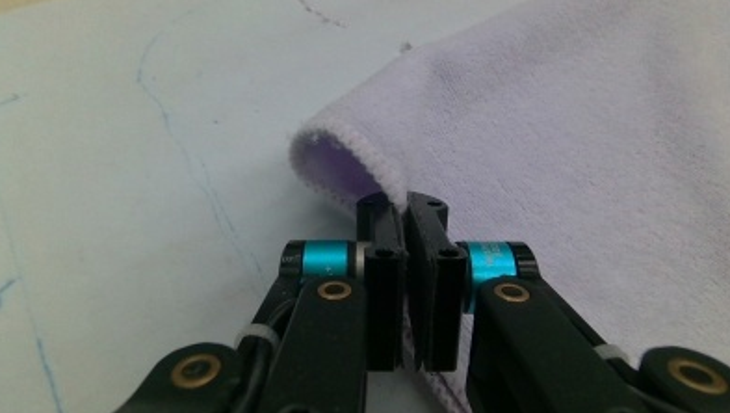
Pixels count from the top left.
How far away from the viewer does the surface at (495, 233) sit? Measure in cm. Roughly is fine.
From the lens, the surface at (495, 233) is about 10 centimeters away.
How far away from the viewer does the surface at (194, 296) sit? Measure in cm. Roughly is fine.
From the lens, the surface at (194, 296) is about 11 centimeters away.
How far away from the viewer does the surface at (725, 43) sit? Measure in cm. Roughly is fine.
From the lens, the surface at (725, 43) is about 17 centimeters away.
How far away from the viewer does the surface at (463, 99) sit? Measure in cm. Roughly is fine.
From the lens, the surface at (463, 99) is about 14 centimeters away.
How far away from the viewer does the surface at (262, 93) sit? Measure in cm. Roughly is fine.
From the lens, the surface at (262, 93) is about 14 centimeters away.
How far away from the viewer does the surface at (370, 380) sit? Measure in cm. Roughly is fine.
From the lens, the surface at (370, 380) is about 9 centimeters away.
